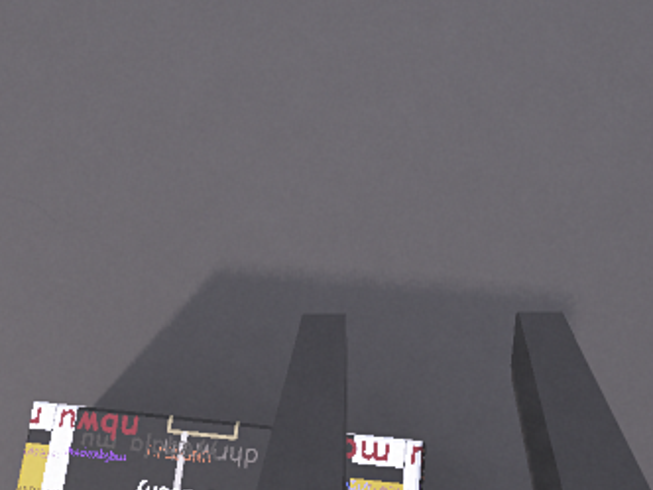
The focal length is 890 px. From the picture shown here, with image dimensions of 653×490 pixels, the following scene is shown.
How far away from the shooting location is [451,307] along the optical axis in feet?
0.76

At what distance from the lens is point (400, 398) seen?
0.747ft

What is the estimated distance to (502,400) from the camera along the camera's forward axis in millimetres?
224

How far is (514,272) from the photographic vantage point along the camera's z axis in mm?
231

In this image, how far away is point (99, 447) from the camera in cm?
20.1

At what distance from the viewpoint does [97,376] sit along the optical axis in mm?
239

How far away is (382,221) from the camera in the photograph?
0.783 ft

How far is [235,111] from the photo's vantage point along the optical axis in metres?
0.25

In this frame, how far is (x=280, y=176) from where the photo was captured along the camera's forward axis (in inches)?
9.66
